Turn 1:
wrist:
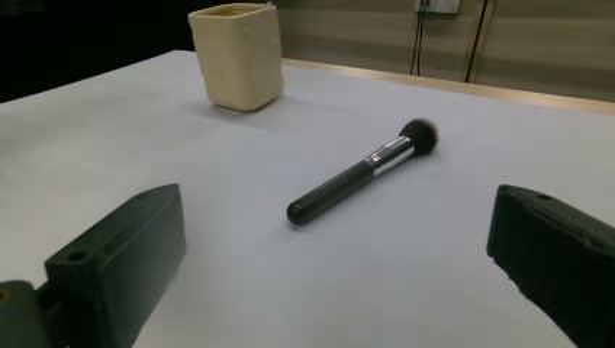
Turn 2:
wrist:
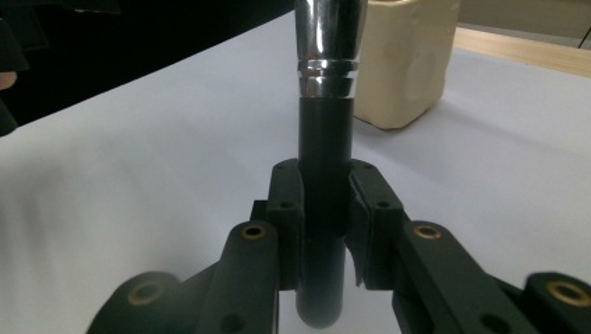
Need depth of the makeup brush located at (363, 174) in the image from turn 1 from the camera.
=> 24.8 cm.
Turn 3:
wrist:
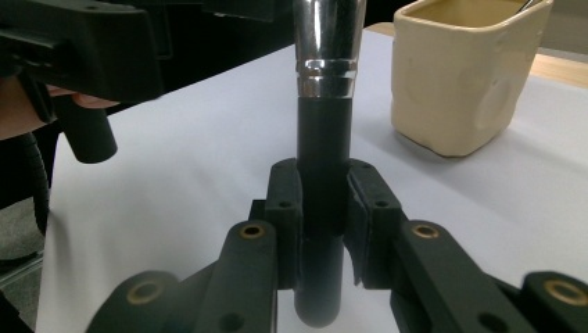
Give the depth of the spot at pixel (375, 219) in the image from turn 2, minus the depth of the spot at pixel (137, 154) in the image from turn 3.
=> -27.6 cm.
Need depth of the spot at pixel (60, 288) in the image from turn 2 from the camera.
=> 21.0 cm.
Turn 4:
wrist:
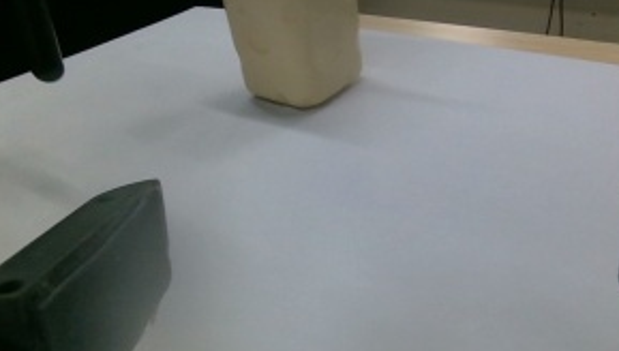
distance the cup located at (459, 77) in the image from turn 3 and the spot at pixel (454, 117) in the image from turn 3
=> 3.2 cm.
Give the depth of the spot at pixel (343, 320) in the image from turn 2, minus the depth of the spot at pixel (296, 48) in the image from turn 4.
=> -16.5 cm.
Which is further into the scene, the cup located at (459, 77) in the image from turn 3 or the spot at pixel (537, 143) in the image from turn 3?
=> The spot at pixel (537, 143) in the image from turn 3.
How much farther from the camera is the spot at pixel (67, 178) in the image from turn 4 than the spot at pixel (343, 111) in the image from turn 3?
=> 26.2 cm.
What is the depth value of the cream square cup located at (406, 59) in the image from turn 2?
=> 21.7 cm.
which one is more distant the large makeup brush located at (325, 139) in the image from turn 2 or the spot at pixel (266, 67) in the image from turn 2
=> The spot at pixel (266, 67) in the image from turn 2.
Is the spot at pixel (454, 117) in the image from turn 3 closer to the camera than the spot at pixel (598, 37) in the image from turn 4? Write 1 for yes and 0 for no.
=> 1
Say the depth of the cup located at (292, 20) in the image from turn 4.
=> 31.7 cm.
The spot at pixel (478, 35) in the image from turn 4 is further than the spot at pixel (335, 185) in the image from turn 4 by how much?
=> 21.4 cm.
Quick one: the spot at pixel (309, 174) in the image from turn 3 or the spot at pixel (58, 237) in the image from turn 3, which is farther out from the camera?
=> The spot at pixel (58, 237) in the image from turn 3.
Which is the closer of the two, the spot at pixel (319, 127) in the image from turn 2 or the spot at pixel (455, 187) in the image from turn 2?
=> The spot at pixel (319, 127) in the image from turn 2.
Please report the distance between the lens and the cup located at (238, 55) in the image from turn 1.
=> 33.8 cm.
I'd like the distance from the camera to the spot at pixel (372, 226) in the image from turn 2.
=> 6.9 cm.
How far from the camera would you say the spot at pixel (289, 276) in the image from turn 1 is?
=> 19.0 cm.
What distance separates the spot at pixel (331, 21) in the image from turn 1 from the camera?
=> 153.9 cm.
